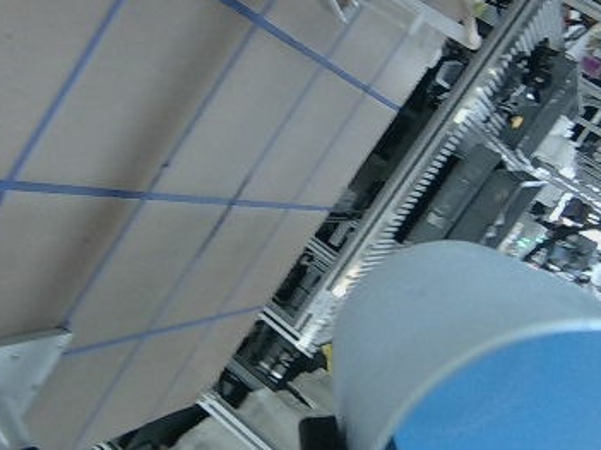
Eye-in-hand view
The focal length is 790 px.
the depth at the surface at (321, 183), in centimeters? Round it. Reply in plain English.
Along the camera's viewing axis, the surface at (321, 183) is 143 centimeters out.
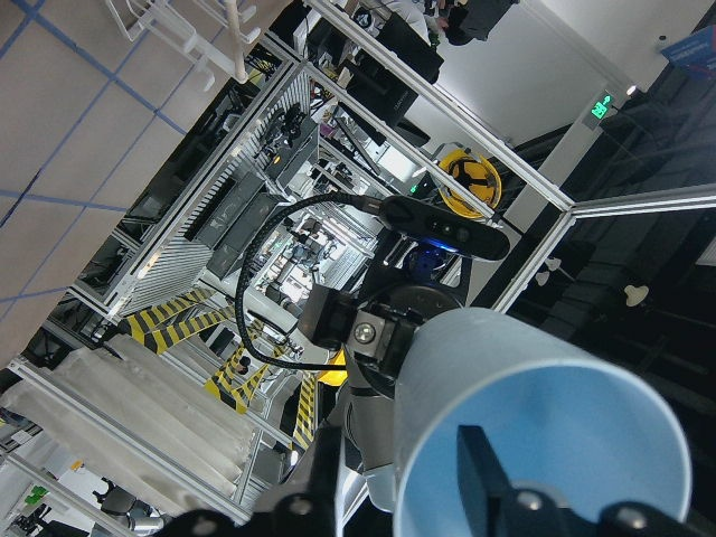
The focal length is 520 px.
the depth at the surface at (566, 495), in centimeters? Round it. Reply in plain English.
Along the camera's viewing axis, the surface at (566, 495) is 12 centimeters out.
